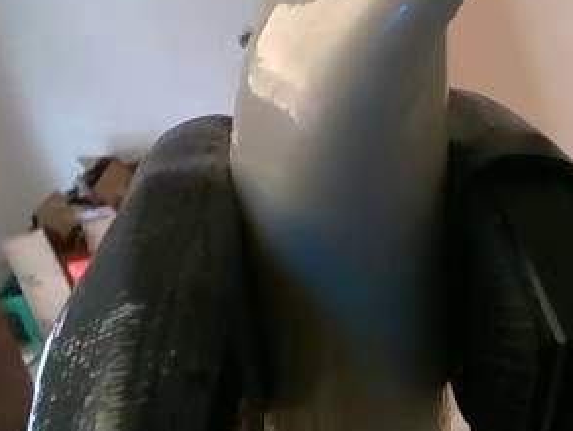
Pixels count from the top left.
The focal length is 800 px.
[INFO] the surface at (x=195, y=180) camera depth (inches): 2.8
[INFO] the surface at (x=272, y=321) camera range (inches): 2.9
[INFO] depth at the surface at (x=243, y=119) (inches): 2.8
[INFO] measured distance the surface at (x=272, y=321) to the surface at (x=276, y=126) (inches): 0.7
[INFO] distance camera to the surface at (x=199, y=237) (inches): 2.5
[INFO] the surface at (x=455, y=132) depth from viewpoint (inches): 3.0
[INFO] the surface at (x=276, y=126) camera range (inches): 2.7
